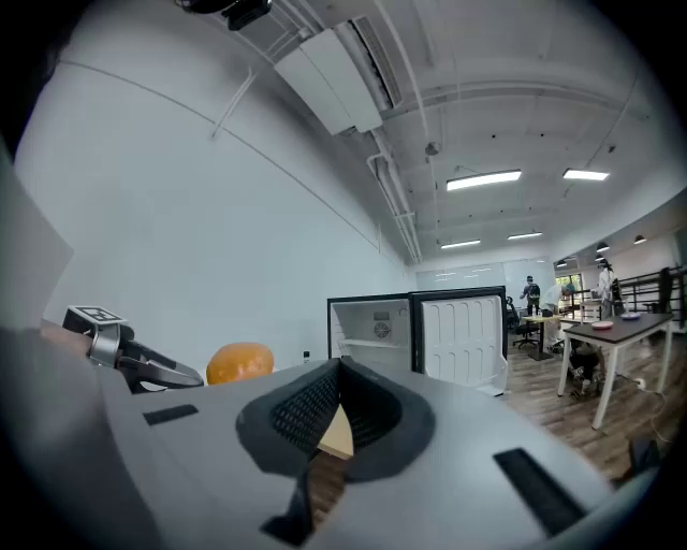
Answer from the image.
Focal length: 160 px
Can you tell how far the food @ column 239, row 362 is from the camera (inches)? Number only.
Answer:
5.2
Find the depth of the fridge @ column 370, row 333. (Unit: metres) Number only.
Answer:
0.823
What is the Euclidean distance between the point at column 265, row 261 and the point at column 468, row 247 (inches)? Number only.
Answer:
198.5
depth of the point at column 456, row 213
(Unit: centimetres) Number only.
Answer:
316.4
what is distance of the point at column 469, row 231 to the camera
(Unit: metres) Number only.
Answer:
3.669
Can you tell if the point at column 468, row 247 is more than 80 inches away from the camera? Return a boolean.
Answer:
true
